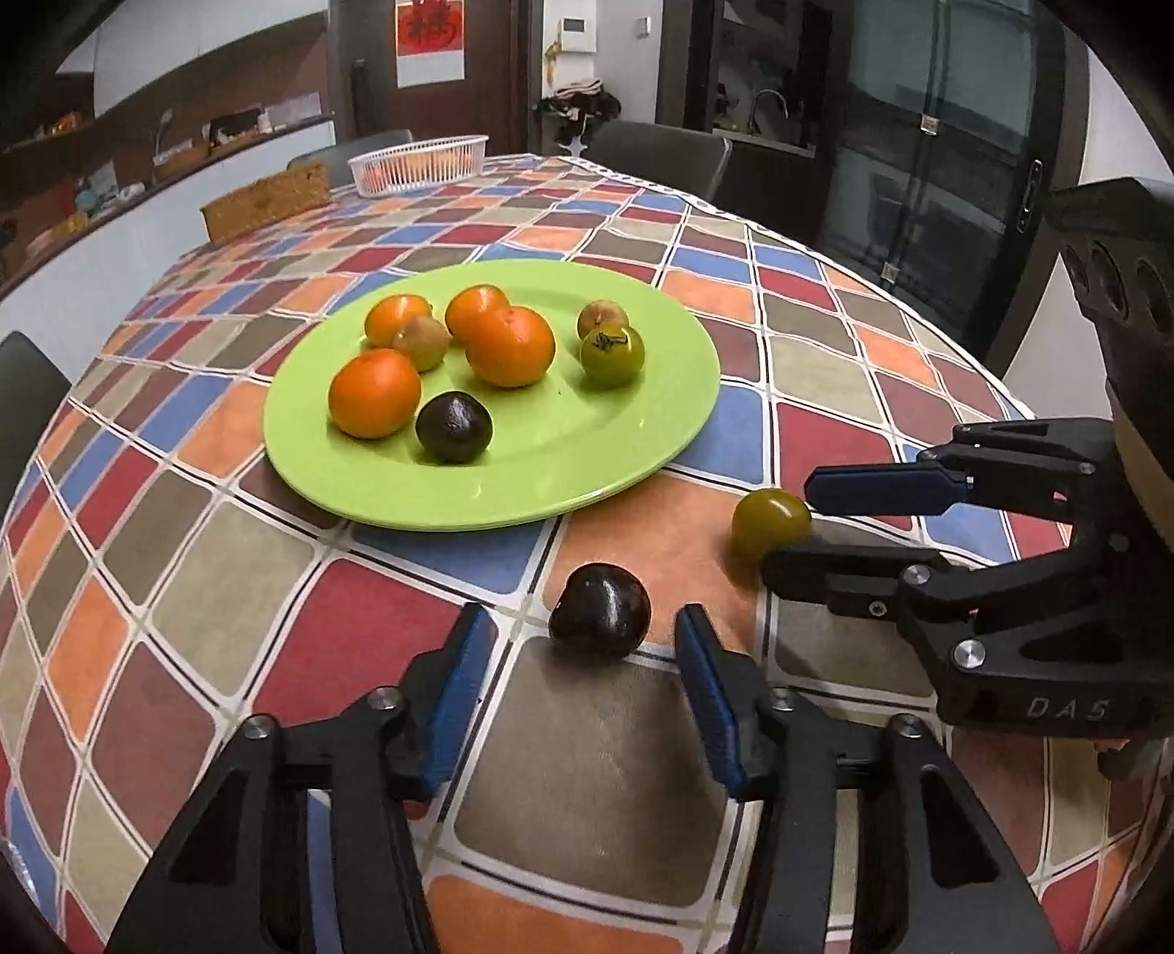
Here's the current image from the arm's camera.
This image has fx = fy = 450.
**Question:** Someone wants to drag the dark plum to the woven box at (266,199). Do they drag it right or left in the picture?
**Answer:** left

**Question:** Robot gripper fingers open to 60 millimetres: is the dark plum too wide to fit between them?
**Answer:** no

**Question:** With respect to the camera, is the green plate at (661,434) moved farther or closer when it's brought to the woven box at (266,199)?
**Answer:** farther

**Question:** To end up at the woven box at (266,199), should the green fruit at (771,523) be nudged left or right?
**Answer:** left

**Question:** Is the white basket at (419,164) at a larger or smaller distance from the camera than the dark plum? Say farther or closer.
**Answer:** farther

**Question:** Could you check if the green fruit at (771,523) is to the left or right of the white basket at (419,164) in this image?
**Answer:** right

